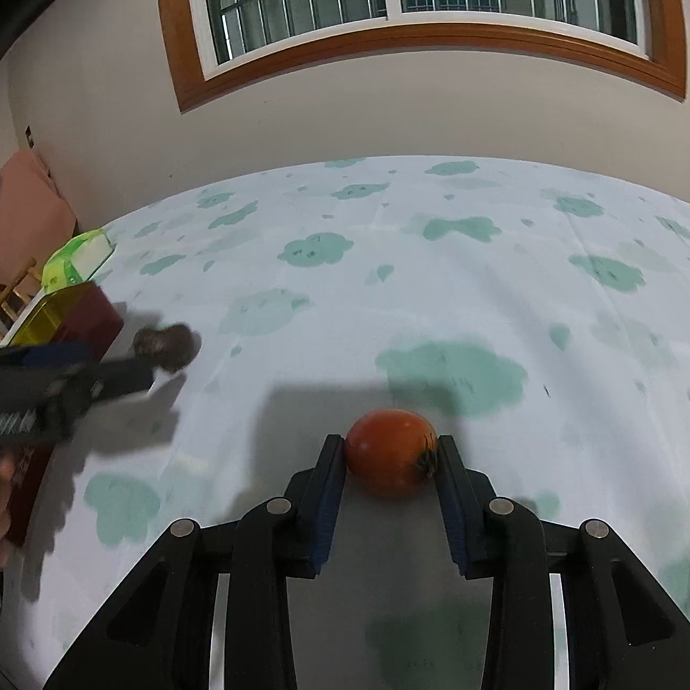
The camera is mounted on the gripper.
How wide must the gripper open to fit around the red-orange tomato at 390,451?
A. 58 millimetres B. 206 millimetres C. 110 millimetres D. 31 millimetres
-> D. 31 millimetres
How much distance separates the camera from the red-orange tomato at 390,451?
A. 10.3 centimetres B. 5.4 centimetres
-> A. 10.3 centimetres
